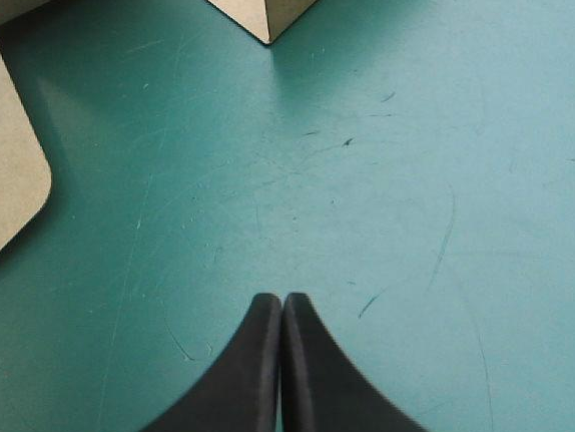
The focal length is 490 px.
Prompt: distance camera the spot at 345,42
No need to be exact.
Response: ~26 cm.

Prompt: What's the distance to the spot at 113,314 from the camera position? No need to be exact.
Response: ~22 cm.

Prompt: Distance between the spot at 113,314 and the spot at 345,42 please
No need to be exact.
Response: ~17 cm.

Prompt: Please tell me the depth of the spot at 274,198 as seen from the camera. No need to be exact.
Response: ~23 cm.

Prompt: What's the distance from my viewpoint to the spot at 49,32? No need to be exact.
Response: ~27 cm.

